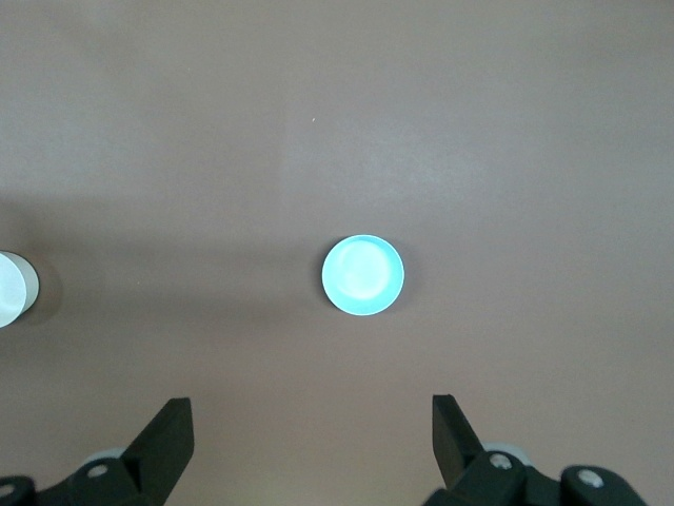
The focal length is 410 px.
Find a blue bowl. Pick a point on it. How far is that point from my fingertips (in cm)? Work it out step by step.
Where the fingertips would meet: at (312, 403), depth ≈ 16.4 cm
Blue bowl: at (363, 273), depth ≈ 62.4 cm
Forward = object depth - fingertip depth = 62.4 - 16.4 = 46.0 cm
Right of the fingertips ≈ 4.8 cm
Down from the fingertips ≈ -3.1 cm
Distance = √(forward² + right² + down²) = √(46.0² + 4.8² + (-3.1)²) = 46.4 cm
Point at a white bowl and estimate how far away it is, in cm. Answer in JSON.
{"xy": [12, 291], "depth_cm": 57.6}
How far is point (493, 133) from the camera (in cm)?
61.6
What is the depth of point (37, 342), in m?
0.650
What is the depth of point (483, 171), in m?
0.623
